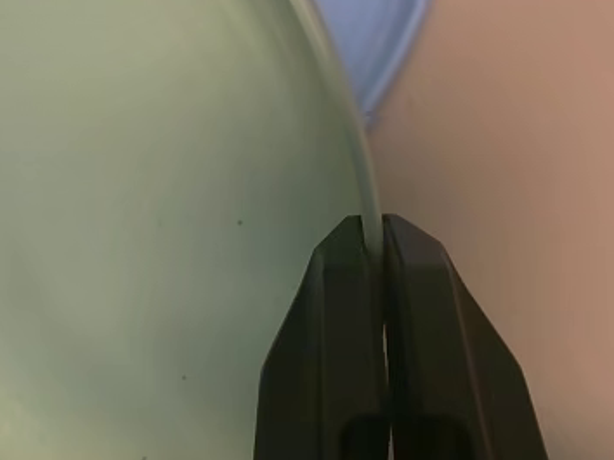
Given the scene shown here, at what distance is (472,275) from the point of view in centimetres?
18.2

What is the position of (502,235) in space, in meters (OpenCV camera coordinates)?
(0.051, 0.001, 0.179)

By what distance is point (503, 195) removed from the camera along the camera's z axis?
0.178 meters

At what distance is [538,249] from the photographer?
0.174m

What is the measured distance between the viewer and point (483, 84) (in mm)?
181

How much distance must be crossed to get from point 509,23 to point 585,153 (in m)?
0.040

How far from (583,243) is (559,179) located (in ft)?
0.056

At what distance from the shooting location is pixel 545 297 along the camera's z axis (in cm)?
17.3

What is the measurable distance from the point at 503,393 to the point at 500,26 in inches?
4.84

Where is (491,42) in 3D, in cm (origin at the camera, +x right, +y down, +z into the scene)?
(5.0, -5.0, 18.0)

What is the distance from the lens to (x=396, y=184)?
0.192 m

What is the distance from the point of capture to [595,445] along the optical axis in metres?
0.165

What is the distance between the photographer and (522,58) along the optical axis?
17.6 centimetres

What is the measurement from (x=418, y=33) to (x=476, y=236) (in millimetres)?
59

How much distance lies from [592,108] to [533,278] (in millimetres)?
45

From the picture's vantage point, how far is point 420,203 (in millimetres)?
188

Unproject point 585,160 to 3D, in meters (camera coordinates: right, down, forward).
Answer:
(0.070, -0.017, 0.169)
